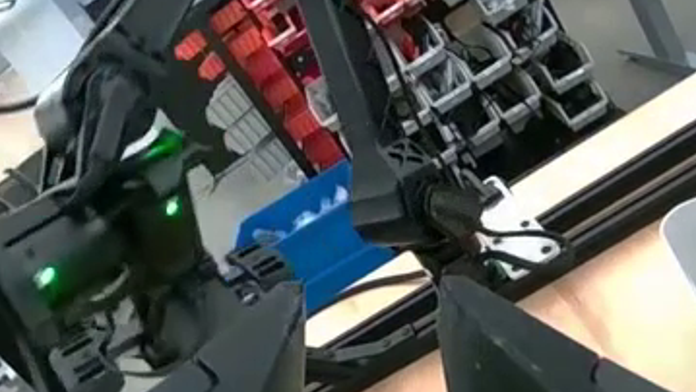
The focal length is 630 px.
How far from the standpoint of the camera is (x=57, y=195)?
352 millimetres

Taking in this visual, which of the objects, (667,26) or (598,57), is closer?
(667,26)

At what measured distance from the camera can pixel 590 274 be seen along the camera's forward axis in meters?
0.541

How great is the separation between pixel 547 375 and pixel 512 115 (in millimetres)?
2183

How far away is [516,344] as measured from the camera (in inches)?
3.13

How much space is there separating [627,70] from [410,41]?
993 mm

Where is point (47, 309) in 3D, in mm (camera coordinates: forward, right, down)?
(333, -165, 62)

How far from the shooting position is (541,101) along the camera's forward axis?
219.8cm

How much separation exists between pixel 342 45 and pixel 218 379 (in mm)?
465

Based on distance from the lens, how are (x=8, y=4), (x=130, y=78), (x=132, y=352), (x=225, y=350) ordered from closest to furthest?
(x=225, y=350) → (x=130, y=78) → (x=132, y=352) → (x=8, y=4)

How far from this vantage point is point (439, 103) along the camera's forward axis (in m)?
2.124

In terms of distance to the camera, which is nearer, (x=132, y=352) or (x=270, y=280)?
(x=132, y=352)

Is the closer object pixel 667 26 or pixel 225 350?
pixel 225 350

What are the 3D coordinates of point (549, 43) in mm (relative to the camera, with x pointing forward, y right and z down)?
(2113, 660, -501)

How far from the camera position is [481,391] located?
0.086m

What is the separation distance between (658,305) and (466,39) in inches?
70.81

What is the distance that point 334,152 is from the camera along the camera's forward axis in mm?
2619

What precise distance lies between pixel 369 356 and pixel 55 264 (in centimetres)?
31.7

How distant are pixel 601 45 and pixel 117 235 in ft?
9.572

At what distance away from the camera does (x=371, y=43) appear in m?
0.525

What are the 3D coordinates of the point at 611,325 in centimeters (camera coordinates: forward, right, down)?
(48.3, 19.7, 9.7)

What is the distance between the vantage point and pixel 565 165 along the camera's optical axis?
2.281 feet

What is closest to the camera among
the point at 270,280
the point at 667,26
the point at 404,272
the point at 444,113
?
the point at 270,280
